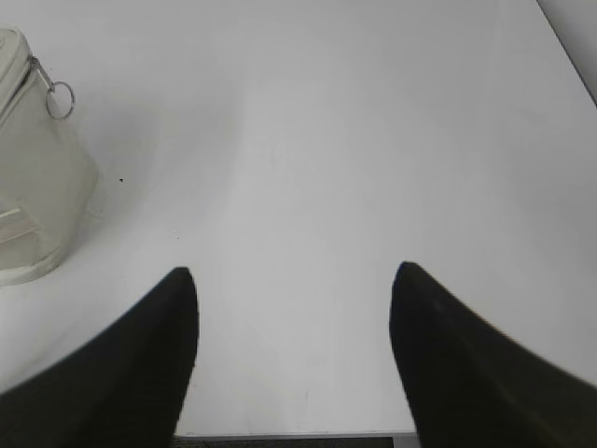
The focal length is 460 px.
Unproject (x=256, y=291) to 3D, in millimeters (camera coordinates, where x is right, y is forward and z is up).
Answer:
(-33, 345, -64)

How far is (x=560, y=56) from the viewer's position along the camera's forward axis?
1.549 ft

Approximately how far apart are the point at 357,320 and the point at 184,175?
0.203 metres

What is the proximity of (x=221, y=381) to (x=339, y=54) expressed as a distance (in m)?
0.353

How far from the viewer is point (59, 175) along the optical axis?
365 mm

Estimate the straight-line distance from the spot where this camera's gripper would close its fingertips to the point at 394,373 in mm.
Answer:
213

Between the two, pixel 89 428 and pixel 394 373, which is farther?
pixel 394 373

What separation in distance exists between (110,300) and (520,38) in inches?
18.76

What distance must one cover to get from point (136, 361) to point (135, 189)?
1.162 ft

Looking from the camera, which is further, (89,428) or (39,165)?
(39,165)

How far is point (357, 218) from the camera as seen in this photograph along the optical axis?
0.377 m

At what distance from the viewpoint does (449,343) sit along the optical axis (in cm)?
8.3

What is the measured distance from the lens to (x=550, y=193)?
1.242 ft

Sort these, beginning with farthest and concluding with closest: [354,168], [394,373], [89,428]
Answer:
[354,168] > [394,373] > [89,428]

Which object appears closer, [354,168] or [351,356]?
[351,356]

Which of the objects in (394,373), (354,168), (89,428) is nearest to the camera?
(89,428)

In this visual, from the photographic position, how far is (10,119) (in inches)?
11.95

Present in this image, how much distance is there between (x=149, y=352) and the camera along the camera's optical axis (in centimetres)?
8.5

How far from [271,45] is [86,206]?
10.39 inches

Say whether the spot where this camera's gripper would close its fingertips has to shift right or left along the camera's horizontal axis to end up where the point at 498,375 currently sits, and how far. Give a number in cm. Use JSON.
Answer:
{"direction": "right", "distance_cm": 3.2}

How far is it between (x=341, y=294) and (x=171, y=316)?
25.3cm

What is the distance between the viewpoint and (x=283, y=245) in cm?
36.7

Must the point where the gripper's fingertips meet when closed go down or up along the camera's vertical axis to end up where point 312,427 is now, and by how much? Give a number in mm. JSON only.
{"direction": "down", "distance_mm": 113}

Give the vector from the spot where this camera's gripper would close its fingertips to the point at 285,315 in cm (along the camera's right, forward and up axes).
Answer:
(-0.9, 21.2, -5.3)

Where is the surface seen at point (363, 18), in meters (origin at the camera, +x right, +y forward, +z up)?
(0.073, 0.532, 0.218)

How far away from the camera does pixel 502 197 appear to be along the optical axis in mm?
380

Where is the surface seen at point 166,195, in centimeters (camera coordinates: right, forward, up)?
(-11.8, 40.3, 1.0)
